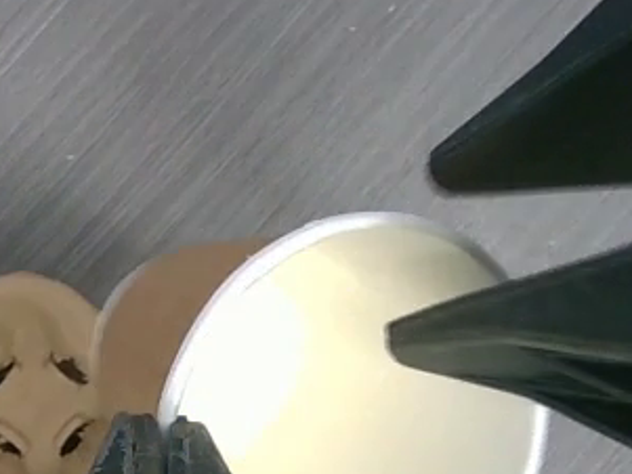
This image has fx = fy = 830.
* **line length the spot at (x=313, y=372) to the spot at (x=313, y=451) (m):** 0.020
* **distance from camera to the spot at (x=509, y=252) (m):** 0.432
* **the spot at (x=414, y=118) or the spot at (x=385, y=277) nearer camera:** spot at (x=385, y=277)
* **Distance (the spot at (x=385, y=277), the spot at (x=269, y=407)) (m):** 0.043
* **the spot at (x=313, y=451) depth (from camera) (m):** 0.200
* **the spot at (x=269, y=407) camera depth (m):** 0.200
